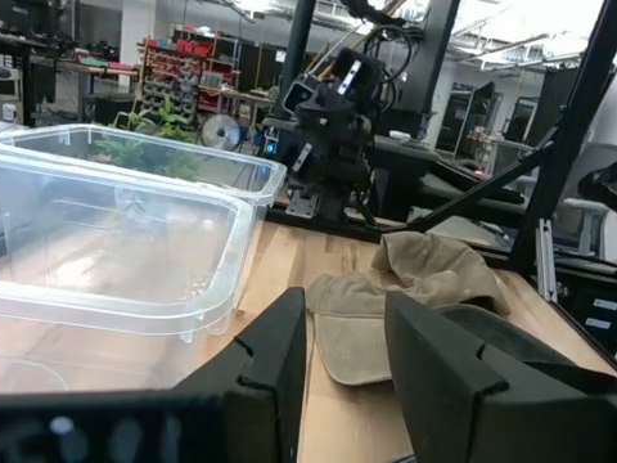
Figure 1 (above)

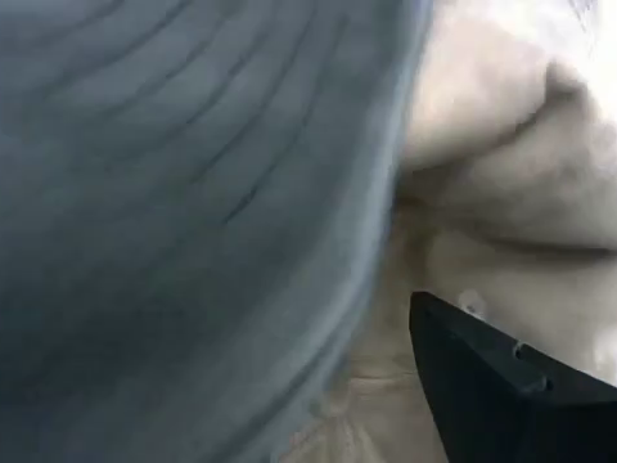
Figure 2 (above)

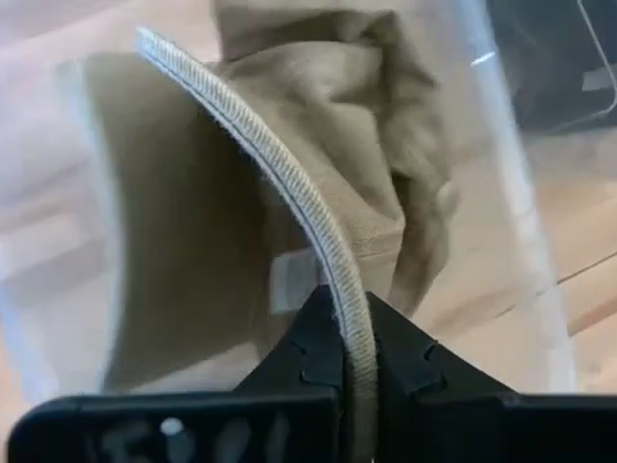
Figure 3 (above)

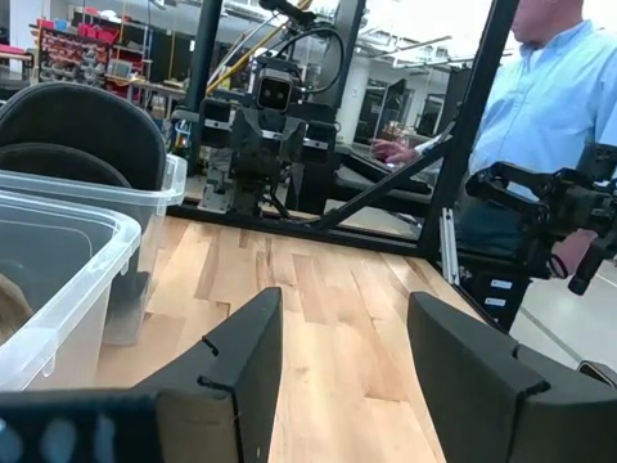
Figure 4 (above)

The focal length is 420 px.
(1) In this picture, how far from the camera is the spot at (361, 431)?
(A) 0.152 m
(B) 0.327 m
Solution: B
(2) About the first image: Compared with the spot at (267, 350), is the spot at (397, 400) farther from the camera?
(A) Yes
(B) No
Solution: A
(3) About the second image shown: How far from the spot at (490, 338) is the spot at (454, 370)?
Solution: 0.010 m.
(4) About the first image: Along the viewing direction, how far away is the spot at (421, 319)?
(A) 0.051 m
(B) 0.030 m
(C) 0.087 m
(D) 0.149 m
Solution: C
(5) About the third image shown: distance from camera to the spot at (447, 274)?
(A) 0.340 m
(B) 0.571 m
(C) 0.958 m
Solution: A
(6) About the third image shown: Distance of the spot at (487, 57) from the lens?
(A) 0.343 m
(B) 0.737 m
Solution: A
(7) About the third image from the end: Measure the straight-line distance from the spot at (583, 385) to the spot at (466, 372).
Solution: 0.020 m.
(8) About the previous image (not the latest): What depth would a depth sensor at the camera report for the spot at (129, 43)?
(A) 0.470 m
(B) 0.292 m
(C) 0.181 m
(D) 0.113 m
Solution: B
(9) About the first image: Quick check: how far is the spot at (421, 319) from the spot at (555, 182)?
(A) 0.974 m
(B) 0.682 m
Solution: B
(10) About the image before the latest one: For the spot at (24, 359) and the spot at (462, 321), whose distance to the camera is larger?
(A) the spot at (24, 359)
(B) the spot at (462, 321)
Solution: B
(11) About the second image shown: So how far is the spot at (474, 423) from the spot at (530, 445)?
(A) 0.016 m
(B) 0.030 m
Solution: A
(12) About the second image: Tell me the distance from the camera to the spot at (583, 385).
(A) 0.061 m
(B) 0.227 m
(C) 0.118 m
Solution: A
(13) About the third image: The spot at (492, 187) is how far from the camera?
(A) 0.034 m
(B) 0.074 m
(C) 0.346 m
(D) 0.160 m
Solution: C
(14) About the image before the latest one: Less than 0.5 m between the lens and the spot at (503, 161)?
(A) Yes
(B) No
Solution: A
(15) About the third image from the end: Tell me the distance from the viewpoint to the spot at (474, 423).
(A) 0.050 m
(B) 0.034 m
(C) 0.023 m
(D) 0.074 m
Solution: D
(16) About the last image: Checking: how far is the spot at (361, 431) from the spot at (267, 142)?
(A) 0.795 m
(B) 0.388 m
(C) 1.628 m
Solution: B
